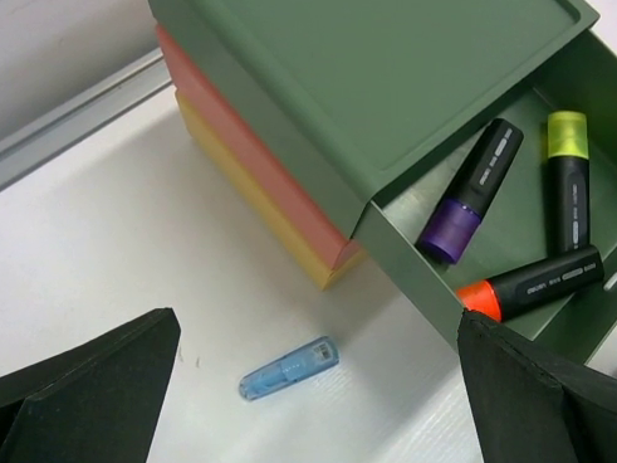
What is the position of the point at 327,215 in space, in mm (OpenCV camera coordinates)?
(12, -9, 295)

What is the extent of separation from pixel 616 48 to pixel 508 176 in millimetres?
368

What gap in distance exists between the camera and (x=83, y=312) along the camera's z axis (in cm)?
42.2

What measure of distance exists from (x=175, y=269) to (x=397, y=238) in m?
0.254

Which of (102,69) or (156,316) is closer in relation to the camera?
(156,316)

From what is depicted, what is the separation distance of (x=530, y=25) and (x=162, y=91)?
0.350 metres

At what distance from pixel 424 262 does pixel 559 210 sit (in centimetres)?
12.9

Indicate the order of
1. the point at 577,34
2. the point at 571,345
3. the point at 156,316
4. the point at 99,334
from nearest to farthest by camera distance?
the point at 156,316 < the point at 571,345 < the point at 577,34 < the point at 99,334

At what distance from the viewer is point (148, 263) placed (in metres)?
0.439

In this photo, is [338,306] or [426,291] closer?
[426,291]

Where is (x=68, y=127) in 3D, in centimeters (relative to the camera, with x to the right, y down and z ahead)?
(-23.2, -10.0, 49.4)

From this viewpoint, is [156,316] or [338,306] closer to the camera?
[156,316]

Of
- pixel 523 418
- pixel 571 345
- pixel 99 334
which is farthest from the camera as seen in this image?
pixel 99 334

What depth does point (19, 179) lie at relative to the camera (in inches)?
18.53

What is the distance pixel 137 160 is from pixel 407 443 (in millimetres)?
351

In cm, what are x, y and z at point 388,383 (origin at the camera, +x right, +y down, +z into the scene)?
(7.0, 13.1, 41.7)

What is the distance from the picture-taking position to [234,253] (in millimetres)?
447

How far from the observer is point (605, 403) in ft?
0.235

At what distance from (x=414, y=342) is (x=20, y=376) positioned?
0.374m

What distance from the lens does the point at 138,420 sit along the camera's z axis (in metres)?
0.123

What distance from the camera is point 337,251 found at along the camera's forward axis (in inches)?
12.46

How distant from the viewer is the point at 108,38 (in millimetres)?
504

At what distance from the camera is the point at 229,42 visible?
0.844 ft
